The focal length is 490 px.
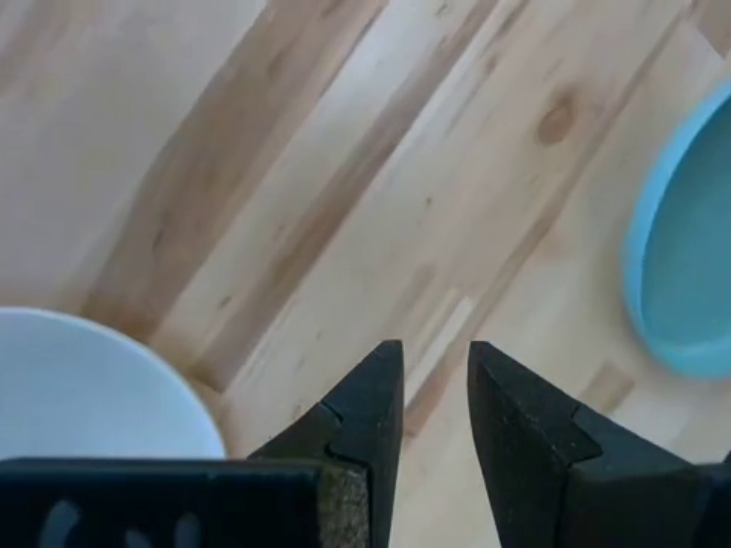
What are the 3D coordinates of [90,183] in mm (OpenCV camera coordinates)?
(-123, -41, 229)

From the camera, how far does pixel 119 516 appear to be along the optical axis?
0.119ft

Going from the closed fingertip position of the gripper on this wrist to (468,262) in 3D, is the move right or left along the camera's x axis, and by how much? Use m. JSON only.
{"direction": "right", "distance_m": 0.040}

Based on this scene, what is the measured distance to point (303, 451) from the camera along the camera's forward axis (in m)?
0.061

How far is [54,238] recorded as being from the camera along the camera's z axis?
229 mm

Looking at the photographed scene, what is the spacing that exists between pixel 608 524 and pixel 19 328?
243mm

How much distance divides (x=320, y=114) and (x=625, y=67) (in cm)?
17.8

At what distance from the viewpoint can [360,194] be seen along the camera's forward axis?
25.4 centimetres

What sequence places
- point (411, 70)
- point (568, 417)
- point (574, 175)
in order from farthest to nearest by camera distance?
1. point (574, 175)
2. point (411, 70)
3. point (568, 417)

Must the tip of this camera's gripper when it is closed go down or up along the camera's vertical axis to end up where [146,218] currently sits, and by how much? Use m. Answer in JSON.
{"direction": "up", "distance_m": 0.046}

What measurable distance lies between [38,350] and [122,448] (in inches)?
2.38

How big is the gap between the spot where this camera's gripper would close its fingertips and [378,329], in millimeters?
157

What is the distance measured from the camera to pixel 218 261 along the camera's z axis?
0.245 m

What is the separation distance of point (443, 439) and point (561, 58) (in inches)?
8.81

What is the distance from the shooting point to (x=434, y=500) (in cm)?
28.6

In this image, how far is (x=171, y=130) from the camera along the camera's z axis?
233mm

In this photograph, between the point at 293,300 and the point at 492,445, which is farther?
the point at 293,300

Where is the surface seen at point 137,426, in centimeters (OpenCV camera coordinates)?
(-11.0, 7.4, 24.4)

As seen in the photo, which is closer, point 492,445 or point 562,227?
point 492,445

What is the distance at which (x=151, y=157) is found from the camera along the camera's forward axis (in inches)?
9.15

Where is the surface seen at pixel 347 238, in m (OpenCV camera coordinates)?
(-0.009, -0.018, 0.255)

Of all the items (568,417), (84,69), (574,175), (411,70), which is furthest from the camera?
(574,175)

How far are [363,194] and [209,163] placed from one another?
0.246 ft

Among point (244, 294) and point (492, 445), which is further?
point (244, 294)

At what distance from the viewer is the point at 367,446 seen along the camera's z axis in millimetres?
61

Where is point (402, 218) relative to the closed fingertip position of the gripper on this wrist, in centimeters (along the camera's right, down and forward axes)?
(0.3, -4.9, 15.1)

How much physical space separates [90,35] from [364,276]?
163 millimetres
